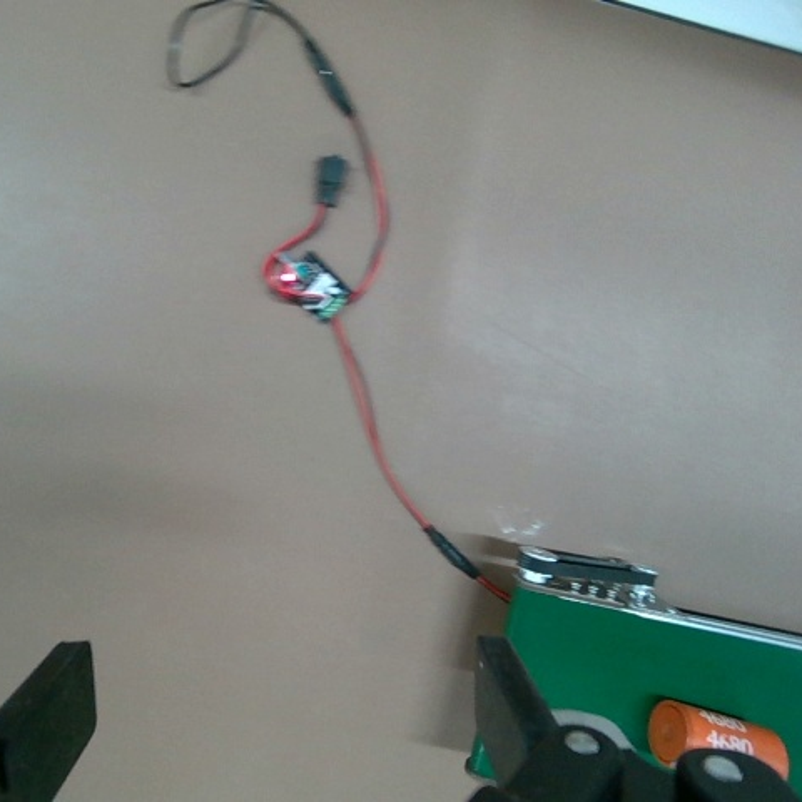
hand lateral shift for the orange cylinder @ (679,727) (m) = right by 0.26
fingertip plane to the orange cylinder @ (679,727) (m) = 0.29
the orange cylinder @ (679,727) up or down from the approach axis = down
